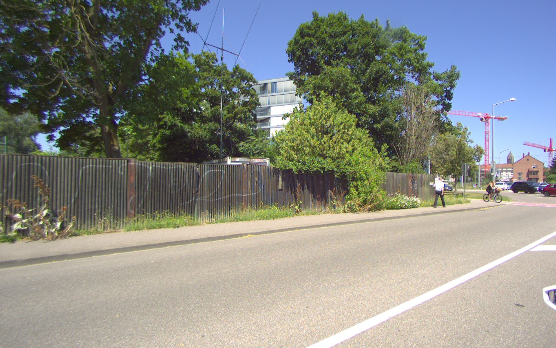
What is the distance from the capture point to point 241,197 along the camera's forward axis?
1103 centimetres

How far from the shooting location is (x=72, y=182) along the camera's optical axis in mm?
7849

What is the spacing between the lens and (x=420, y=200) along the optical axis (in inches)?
707

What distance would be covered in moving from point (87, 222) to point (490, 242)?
1080 cm

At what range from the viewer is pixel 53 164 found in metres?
7.61

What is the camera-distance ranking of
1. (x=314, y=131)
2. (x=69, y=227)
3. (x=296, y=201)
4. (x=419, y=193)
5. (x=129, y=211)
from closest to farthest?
(x=69, y=227)
(x=129, y=211)
(x=296, y=201)
(x=314, y=131)
(x=419, y=193)

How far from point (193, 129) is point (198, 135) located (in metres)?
1.16

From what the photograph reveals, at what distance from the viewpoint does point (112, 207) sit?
8476 mm

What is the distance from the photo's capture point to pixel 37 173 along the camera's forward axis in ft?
24.4

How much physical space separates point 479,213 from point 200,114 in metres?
25.7

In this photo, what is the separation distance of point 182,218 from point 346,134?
11.2m

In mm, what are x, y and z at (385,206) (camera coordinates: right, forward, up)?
(5809, 15669, -1624)

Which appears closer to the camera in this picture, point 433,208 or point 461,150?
point 433,208

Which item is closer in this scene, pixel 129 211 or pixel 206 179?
pixel 129 211

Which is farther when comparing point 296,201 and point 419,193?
point 419,193

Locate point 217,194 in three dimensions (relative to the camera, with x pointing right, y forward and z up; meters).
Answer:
(-2.30, 10.39, -0.66)

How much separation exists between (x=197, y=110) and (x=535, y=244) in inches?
1111

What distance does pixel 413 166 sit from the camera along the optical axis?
1975 centimetres

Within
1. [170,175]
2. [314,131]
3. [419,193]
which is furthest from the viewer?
[419,193]

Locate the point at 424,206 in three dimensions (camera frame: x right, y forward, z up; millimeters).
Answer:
(8075, 15911, -1655)

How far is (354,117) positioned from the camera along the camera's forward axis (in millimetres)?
21406

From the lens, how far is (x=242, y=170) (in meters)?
11.0

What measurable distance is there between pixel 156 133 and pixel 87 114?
11.0 metres
